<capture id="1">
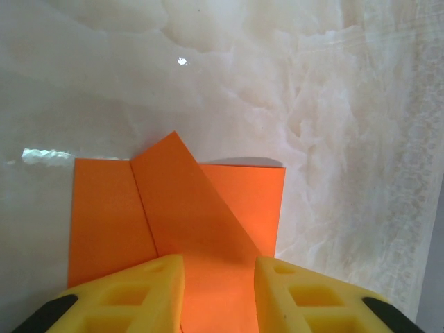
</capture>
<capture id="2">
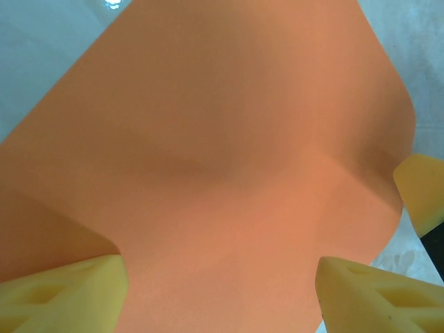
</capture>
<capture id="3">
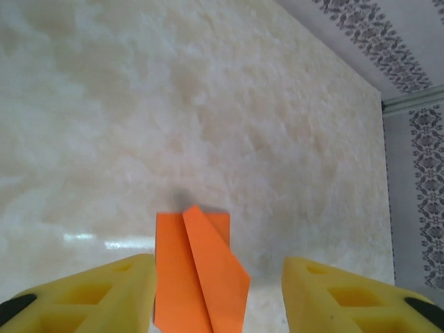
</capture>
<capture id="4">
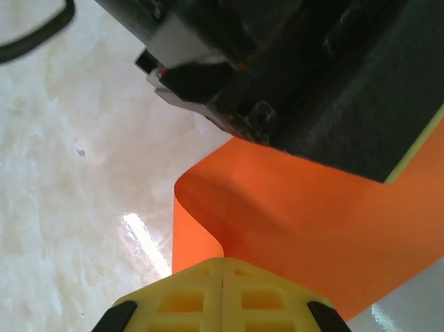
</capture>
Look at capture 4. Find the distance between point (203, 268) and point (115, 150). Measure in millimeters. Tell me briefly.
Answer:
distance from point (203, 268) to point (115, 150) is roughly 104 millimeters
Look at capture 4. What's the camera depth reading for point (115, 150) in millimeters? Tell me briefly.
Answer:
The distance between the lens and point (115, 150) is 159 millimeters.
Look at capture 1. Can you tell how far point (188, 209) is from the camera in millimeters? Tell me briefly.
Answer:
The distance between the lens and point (188, 209) is 94 millimeters.
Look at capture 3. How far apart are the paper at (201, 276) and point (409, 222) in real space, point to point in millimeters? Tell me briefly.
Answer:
The paper at (201, 276) and point (409, 222) are 682 millimeters apart.
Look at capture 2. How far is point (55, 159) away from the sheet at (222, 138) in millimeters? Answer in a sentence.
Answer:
Measured point to point, point (55, 159) and the sheet at (222, 138) are 56 millimeters apart.
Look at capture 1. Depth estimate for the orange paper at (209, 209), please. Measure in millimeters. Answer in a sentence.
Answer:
The distance between the lens and the orange paper at (209, 209) is 100 millimeters.
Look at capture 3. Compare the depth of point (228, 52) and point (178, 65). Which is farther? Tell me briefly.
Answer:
For point (228, 52) versus point (178, 65), the deeper object is point (228, 52).
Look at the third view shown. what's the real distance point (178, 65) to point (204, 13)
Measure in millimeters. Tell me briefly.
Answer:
The Euclidean distance from point (178, 65) to point (204, 13) measures 89 millimeters.
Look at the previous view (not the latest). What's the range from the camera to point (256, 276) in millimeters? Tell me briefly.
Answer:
The scene depth at point (256, 276) is 339 millimeters.
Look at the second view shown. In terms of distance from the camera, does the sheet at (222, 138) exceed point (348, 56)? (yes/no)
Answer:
No.
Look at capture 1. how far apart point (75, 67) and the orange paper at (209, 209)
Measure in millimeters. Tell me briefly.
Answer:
Straight-line distance, point (75, 67) to the orange paper at (209, 209): 61 millimeters.
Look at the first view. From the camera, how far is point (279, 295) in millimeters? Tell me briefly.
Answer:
The camera sees point (279, 295) at a depth of 65 millimeters.
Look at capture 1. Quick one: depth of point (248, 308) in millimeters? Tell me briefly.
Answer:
The z-distance from the camera to point (248, 308) is 123 millimeters.
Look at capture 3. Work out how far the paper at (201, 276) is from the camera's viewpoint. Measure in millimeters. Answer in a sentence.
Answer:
The estimated depth of the paper at (201, 276) from the camera is 278 millimeters.
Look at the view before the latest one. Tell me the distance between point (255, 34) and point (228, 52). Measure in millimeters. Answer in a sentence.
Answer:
Point (228, 52) lies at a distance from point (255, 34) of about 71 millimeters.
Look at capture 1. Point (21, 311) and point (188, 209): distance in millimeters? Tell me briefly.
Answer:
Going straight from point (21, 311) to point (188, 209) covers 51 millimeters.
